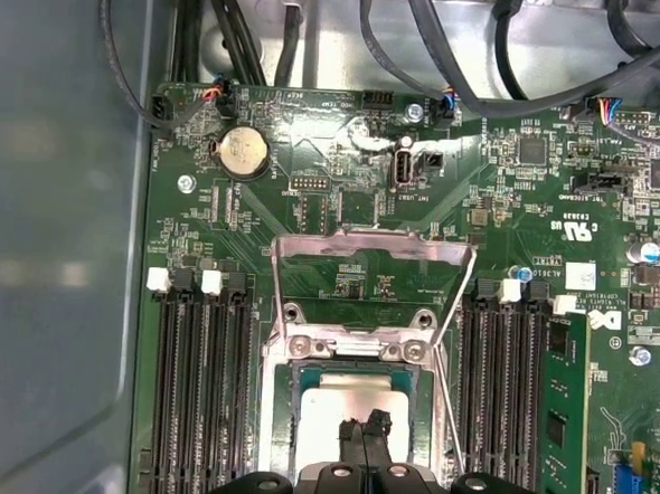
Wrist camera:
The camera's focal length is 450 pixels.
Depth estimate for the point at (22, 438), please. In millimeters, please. About 119 mm
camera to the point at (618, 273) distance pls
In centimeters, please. About 18.7 cm
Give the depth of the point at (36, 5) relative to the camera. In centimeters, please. About 11.7 cm
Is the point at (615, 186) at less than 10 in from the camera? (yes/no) Yes
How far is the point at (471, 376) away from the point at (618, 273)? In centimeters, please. About 7.8 cm
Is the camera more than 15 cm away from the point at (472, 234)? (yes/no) Yes
